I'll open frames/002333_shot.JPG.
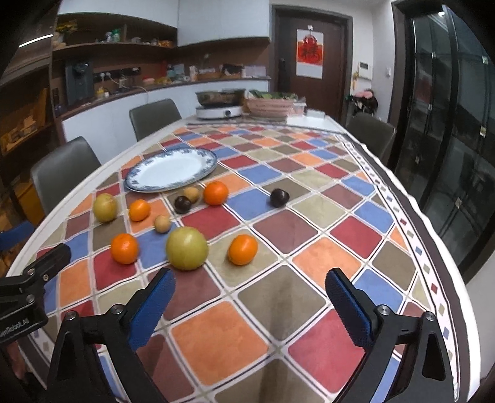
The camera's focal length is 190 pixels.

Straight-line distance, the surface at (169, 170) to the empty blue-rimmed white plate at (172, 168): 0.4 inches.
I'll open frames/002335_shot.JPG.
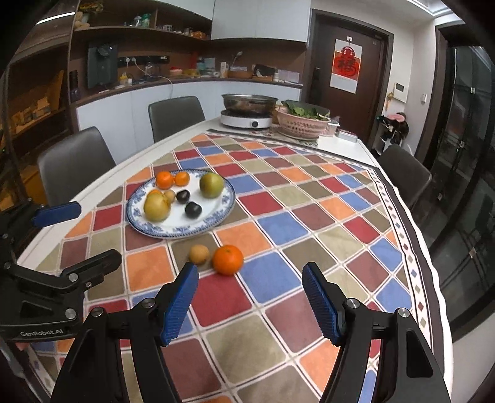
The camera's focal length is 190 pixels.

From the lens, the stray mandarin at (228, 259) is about 9.0 inches away.
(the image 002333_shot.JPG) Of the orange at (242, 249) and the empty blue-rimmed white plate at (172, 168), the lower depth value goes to the orange.
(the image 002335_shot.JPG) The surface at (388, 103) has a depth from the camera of 57.5 inches.
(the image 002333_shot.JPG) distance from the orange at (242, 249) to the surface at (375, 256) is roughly 7.0 inches
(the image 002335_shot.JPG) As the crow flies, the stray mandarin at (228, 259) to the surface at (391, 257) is 11.8 inches.
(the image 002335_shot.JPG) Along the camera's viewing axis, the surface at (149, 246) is 10.4 inches out.
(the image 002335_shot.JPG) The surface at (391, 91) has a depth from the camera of 53.5 inches.
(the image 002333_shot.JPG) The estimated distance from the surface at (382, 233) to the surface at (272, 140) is 17.0 inches.
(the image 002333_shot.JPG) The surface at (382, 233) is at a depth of 9.7 inches.
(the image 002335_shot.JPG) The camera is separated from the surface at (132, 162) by 19.4 inches.
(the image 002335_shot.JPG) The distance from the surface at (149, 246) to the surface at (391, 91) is 98.2 inches.
